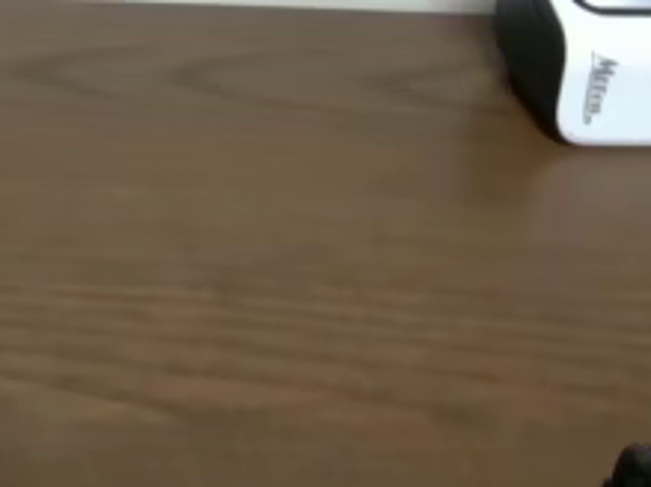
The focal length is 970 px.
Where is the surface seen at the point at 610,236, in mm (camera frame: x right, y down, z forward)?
(121, -5, 455)

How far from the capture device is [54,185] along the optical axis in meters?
0.421

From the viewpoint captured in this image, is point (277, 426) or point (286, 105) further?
point (286, 105)

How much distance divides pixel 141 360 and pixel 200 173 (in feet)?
0.419

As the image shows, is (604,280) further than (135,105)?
No

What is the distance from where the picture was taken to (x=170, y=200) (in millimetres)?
426

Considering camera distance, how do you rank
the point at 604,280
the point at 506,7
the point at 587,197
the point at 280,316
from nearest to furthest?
1. the point at 280,316
2. the point at 604,280
3. the point at 587,197
4. the point at 506,7

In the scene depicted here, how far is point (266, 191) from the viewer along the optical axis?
1.449 feet

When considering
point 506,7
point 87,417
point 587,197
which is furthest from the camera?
point 506,7

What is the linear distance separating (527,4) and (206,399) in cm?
28.5

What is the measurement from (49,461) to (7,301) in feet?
0.261

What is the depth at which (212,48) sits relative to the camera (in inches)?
21.75

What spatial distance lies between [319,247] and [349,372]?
72mm

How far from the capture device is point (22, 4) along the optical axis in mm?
567

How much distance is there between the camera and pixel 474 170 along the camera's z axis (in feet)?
1.583

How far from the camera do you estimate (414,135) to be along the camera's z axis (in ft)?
1.655

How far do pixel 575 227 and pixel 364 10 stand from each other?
0.230m

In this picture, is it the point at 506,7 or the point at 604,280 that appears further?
the point at 506,7

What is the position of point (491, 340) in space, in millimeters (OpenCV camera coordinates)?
(60, 35, 385)

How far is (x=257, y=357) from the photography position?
35.6cm

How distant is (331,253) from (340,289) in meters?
0.022

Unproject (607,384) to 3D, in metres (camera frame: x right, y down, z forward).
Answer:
(0.098, 0.049, 0.377)

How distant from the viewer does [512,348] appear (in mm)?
383
